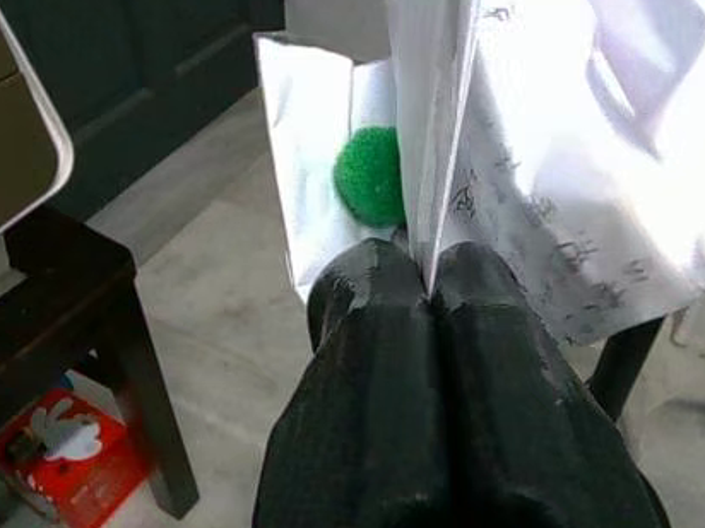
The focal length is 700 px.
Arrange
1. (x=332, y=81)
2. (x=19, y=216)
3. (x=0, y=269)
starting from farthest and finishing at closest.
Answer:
(x=0, y=269), (x=19, y=216), (x=332, y=81)

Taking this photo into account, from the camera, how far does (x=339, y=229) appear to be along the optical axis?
4.60 inches

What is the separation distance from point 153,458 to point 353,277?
788 mm

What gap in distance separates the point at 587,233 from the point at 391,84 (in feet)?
0.155

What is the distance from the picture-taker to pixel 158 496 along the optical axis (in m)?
0.880

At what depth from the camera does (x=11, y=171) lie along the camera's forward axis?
47.4 centimetres

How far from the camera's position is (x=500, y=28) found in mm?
102

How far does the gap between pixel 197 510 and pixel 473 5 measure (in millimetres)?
915

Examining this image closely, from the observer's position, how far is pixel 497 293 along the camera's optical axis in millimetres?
83

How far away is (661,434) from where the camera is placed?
97.8 centimetres

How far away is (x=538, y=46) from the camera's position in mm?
102

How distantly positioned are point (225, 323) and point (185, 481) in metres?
0.294

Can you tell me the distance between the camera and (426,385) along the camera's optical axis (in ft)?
0.212

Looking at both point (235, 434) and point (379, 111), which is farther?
point (235, 434)

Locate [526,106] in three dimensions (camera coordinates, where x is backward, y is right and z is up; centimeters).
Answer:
(-10.1, 2.5, 2.3)

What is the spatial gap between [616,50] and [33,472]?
34.11 inches

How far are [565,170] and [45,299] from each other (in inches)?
21.46

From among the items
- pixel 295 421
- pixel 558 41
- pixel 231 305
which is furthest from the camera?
pixel 231 305

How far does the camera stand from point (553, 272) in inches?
4.21

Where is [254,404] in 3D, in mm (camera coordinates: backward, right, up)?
(-1007, -140, -200)

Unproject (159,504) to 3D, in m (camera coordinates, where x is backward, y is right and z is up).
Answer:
(-0.901, -0.245, -0.306)

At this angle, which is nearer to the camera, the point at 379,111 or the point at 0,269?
the point at 379,111

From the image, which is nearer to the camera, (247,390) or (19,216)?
(19,216)
